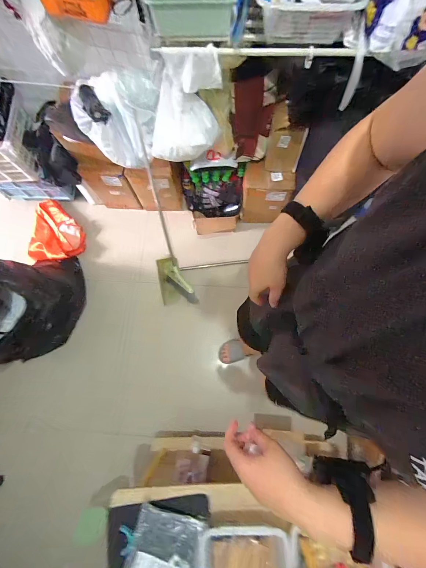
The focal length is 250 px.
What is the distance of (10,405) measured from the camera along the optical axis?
140.5 cm

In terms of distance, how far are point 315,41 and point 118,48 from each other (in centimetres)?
69.5

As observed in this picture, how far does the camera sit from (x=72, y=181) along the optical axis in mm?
1475

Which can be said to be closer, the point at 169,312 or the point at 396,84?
the point at 396,84

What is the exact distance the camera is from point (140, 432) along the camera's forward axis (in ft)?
4.401

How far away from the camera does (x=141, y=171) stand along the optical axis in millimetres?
1271

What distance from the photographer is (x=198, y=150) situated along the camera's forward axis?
3.143 ft

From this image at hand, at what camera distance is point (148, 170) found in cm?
111.9

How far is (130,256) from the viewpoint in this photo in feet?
5.679

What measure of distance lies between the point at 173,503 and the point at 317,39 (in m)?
1.422

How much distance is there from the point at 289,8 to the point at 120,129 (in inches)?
25.68

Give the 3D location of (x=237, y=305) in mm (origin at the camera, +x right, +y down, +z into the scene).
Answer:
(141, 123, 1445)

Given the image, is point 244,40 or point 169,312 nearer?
point 244,40

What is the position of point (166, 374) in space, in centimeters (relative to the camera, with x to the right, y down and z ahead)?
(-25.9, 50.3, 136.8)

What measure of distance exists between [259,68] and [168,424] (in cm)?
163.3

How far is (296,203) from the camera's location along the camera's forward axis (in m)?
0.352

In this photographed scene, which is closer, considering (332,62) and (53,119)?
(332,62)

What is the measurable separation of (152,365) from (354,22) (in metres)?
1.520

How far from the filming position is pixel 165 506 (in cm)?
74.0

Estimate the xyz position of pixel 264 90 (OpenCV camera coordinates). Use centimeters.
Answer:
(20.0, -74.6, 95.2)

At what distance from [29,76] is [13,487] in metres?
2.111

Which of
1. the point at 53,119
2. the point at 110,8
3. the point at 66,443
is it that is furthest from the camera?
the point at 66,443

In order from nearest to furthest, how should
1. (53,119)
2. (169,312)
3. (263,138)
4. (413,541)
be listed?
(413,541), (53,119), (263,138), (169,312)
